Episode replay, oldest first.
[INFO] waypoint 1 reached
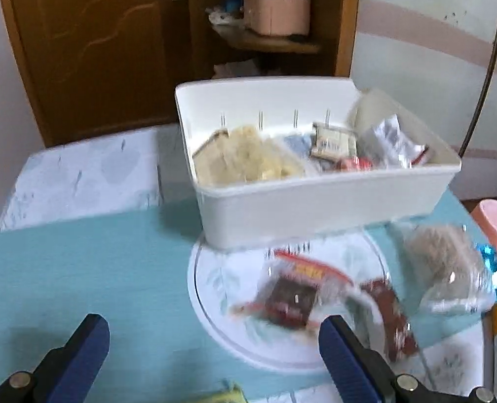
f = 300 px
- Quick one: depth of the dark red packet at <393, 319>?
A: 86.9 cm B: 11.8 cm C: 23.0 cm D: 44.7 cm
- C
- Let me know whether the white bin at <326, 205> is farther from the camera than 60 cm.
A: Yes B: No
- B
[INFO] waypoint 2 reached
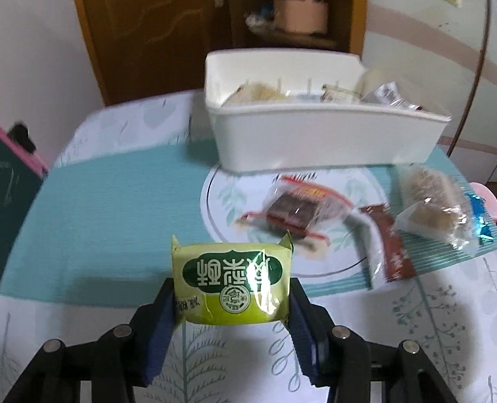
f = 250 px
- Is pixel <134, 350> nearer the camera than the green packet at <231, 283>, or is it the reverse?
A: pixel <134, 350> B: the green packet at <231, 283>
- A
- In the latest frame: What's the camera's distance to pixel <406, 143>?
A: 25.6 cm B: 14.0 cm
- A
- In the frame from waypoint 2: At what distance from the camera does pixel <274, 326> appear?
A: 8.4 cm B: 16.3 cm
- B
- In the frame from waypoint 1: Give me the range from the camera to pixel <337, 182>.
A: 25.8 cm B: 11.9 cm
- A
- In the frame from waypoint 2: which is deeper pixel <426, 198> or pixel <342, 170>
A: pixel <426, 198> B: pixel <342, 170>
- B
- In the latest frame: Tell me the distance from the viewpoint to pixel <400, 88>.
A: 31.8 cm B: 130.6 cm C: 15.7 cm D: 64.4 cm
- A
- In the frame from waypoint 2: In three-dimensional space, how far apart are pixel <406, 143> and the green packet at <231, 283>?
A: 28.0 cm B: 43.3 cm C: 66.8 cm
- A
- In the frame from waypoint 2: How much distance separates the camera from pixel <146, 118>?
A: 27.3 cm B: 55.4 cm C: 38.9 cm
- C
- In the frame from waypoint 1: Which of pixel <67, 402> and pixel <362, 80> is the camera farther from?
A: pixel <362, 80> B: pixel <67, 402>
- A
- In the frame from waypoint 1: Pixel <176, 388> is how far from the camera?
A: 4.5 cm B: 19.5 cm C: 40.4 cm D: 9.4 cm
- B
